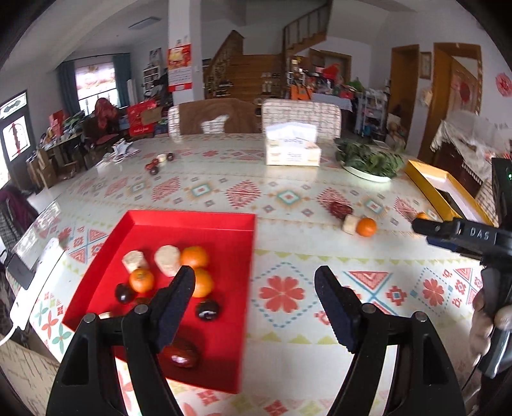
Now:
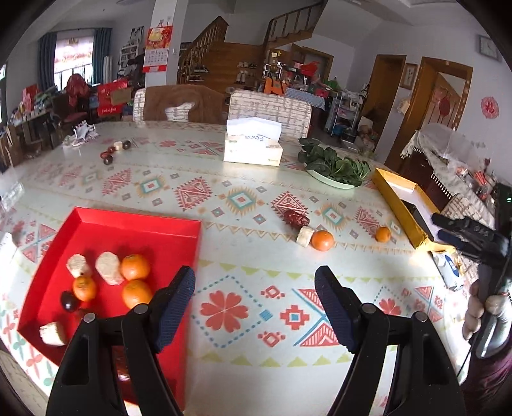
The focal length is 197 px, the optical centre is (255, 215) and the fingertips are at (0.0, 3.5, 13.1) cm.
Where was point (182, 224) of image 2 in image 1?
[238, 220]
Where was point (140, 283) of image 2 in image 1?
[202, 271]
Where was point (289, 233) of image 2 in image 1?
[336, 223]
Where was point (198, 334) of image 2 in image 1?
[258, 316]
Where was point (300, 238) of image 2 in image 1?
[346, 227]
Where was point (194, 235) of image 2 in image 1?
[250, 229]
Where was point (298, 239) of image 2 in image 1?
[344, 227]
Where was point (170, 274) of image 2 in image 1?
[229, 263]
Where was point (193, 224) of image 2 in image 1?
[247, 219]
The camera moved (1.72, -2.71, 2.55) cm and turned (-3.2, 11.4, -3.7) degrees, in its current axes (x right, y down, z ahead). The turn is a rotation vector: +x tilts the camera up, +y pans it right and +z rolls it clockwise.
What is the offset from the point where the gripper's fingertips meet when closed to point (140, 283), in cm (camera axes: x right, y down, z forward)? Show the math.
In image 1: (202, 271)
Lens distortion: too large to triangulate
Depth ≈ 17.9 cm
Right of the camera ≈ -12.5 cm
Down from the camera ≈ 7.3 cm
Offset = (right, down, depth) - fingertips = (-12.5, 7.3, 17.9) - (0.0, 3.5, 13.1) = (-12.5, 3.8, 4.8) cm
Between the fingers? no
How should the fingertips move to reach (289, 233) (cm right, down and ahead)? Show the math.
In image 1: (336, 223)
Lens distortion: small
Without the rotation = (336, 223) rotated by (3.2, -11.4, 3.7) degrees = (293, 216)
Disparity in y = 216 - 233 = -17 px
Pixels from centre = 216 - 215 = 1 px
Depth = (focal length · move down - pixels from centre · move ahead) / disparity = (197 · (-2.71) - 1 · 2.55) / (-17) = (-533.87 - 2.55) / (-17) = -536.42 / (-17) = 31.6 cm
Right of the camera = (x - centre x) · depth / focal length = (289 - 255) · 31.6 / 197 = 5.5 cm
Down from the camera = (y - centre y) · depth / focal length = (233 - 215) · 31.6 / 197 = 2.9 cm
Offset = (right, down, depth) - fingertips = (5.5, 2.9, 31.6) - (0.0, 3.5, 13.1) = (5.5, -0.6, 18.5) cm
Between the fingers? no
